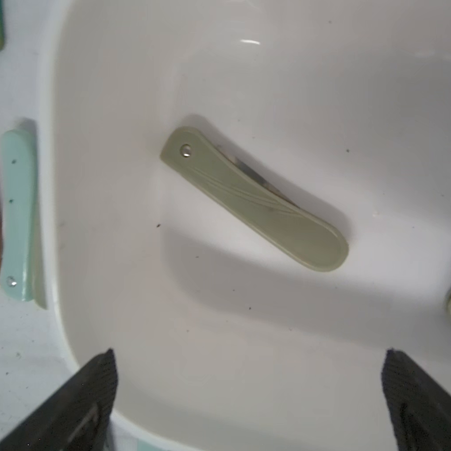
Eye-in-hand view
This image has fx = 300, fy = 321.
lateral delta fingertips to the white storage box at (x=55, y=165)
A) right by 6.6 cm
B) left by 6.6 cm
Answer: B)
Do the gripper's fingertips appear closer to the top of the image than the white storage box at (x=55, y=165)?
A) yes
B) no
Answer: B)
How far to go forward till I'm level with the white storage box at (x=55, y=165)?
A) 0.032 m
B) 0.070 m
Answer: A)
